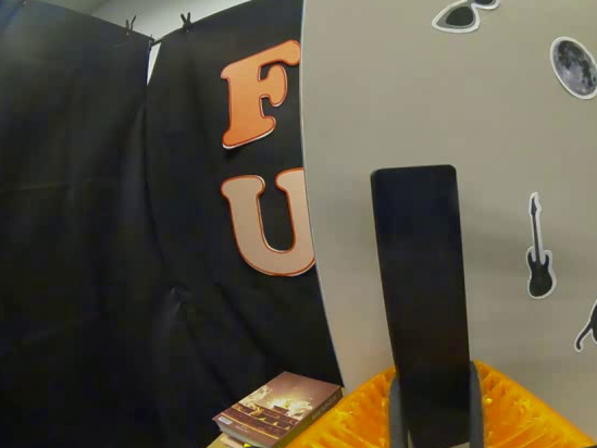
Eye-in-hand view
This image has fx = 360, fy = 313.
The image puts the surface at (280, 14) at a depth of 88.3 cm.
Measured from the camera, the closer of the surface at (200, 320) and the surface at (374, 26) is the surface at (374, 26).
The distance from the camera to the surface at (163, 117) is 110.6 cm.
The surface at (158, 127) has a depth from the camera of 111.7 cm.
The camera sees the surface at (212, 120) at a depth of 101.2 cm.
The estimated depth of the surface at (160, 297) from the camera is 109.7 cm.
